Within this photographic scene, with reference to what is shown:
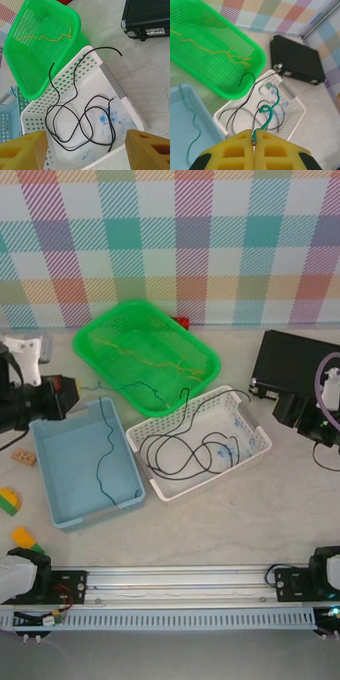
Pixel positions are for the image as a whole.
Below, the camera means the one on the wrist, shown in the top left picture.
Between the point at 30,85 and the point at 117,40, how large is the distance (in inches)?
11.18

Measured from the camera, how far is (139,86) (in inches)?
11.71

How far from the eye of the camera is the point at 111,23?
0.377 meters

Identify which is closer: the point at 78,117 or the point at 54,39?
the point at 78,117

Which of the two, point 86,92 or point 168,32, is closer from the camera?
point 168,32

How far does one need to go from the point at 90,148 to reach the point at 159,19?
1.003ft

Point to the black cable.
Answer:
(79, 121)

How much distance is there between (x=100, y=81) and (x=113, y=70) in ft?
0.139

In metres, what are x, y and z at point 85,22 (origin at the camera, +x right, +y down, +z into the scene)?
(0.002, -0.198, 0.441)

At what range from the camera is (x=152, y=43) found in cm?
29.9

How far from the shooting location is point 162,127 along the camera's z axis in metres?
0.256

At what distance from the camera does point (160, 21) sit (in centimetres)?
23.8

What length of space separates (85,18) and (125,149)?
0.391 m

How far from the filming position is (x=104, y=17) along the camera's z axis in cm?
39.7

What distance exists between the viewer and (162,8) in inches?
9.34

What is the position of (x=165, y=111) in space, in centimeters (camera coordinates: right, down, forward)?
(14.9, 5.1, 25.9)

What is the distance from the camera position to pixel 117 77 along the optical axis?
0.334m

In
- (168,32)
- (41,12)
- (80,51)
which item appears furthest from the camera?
(41,12)
